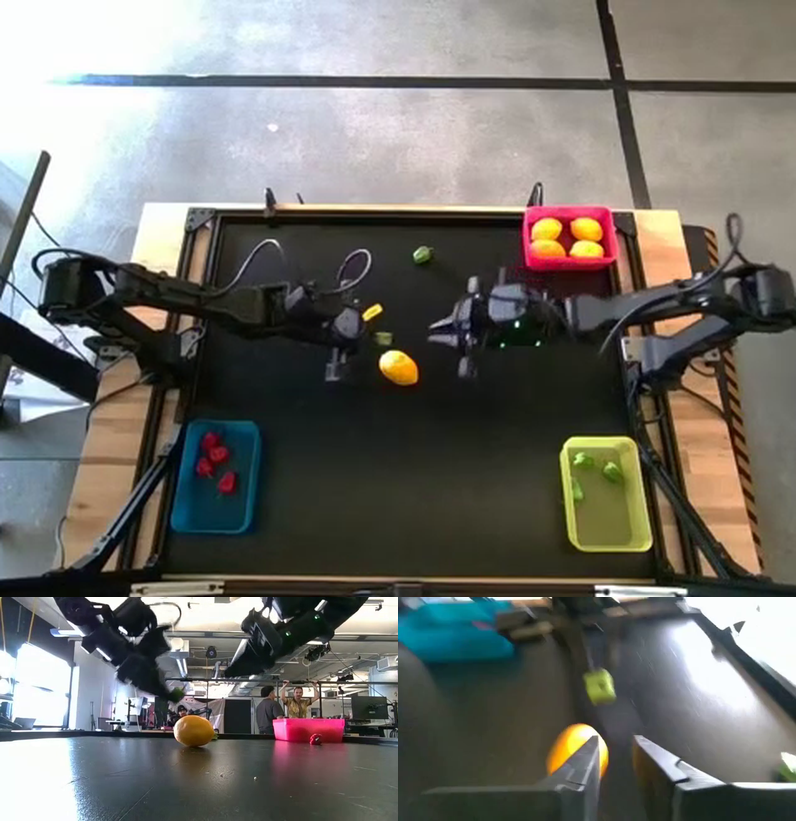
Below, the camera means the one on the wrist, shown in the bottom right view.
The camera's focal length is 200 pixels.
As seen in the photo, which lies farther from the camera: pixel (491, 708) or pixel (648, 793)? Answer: I'd go with pixel (491, 708).
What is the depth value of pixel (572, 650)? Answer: Somewhere near 19.1 centimeters.
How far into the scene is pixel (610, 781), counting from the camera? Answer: 23.9 centimeters, roughly.
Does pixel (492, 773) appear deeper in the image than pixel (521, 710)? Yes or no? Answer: no
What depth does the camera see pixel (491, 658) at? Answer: It's about 39.7 centimeters away.
